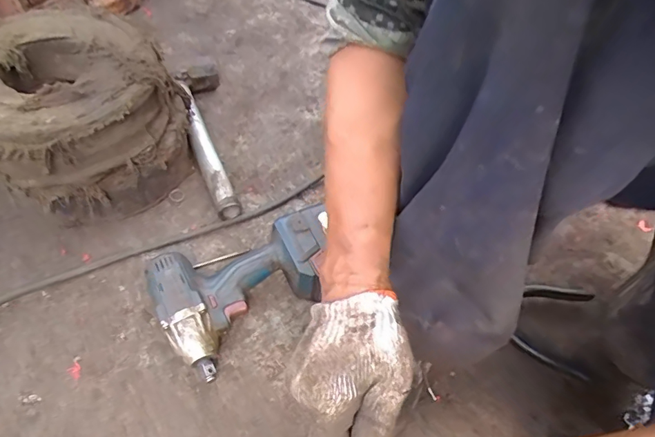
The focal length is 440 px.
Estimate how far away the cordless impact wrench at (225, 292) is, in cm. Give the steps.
Opposite edges: (148, 294), (325, 236)
True span parallel to the image plane: about 21.3 cm
Span in pixels = sqrt((325 - 148)^2 + (294 - 236)^2) = 186 px
Depth = focal length * true span / span in pixels = 440 * 21.3 / 186 = 50.4 cm
